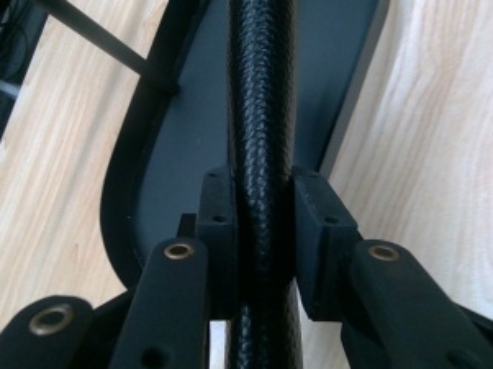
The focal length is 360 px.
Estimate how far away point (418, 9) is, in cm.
21.5
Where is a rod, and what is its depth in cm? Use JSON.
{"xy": [259, 102], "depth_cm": 10.1}
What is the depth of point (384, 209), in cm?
20.1
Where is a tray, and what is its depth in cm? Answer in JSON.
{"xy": [177, 143], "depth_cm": 27.8}
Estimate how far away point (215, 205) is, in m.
0.086
